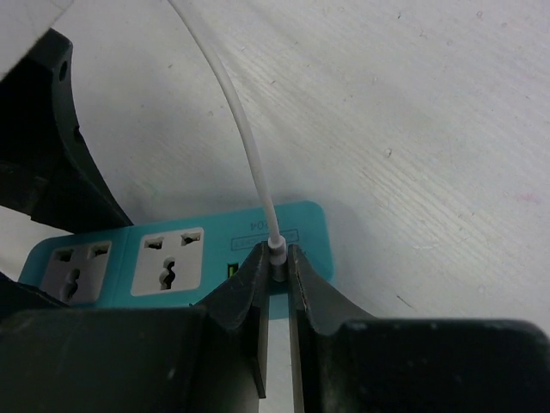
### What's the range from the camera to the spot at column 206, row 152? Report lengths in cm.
Somewhere near 20.7 cm.

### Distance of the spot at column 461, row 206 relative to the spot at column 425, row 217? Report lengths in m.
~0.019 m

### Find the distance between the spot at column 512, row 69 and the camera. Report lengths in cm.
Roughly 17.2 cm from the viewpoint.

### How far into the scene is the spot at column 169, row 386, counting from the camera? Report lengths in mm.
It's about 30 mm away.

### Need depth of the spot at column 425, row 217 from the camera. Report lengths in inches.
The depth is 7.2 in.

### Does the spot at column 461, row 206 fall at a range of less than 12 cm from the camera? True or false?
False

